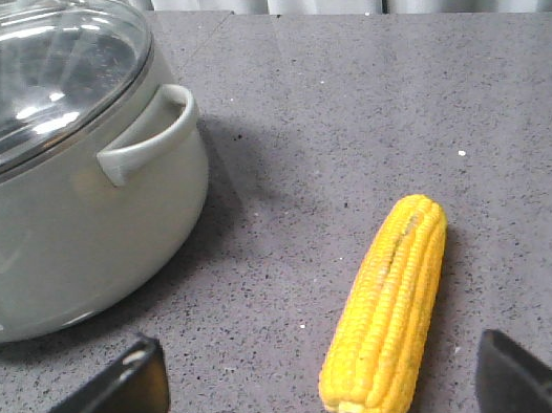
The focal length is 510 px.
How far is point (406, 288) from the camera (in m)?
0.285
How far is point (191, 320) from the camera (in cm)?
35.2
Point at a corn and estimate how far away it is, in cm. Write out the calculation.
Pixel: (389, 309)
Opposite edges: (348, 297), (429, 327)
Size in pixels = √((429 − 348)² + (327 − 297)²) = 86 px
Physical size ≈ 4.8 cm
Depth = focal length × physical size ÷ size in pixels = 510 × 4.8 ÷ 86 = 28.5 cm
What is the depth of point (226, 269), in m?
0.379
